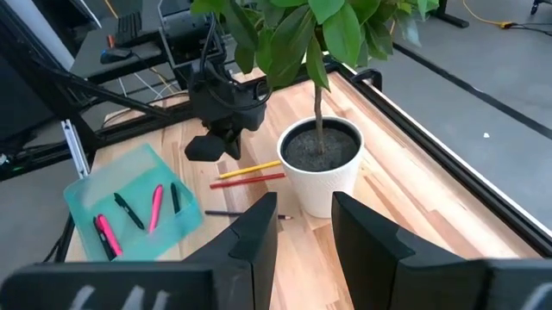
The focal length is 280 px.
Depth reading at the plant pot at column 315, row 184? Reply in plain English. 406 millimetres.
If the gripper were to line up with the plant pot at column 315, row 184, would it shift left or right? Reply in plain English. My answer: right.
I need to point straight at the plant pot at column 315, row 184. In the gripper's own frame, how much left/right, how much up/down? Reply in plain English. The gripper should go 39 millimetres to the right and 126 millimetres down.
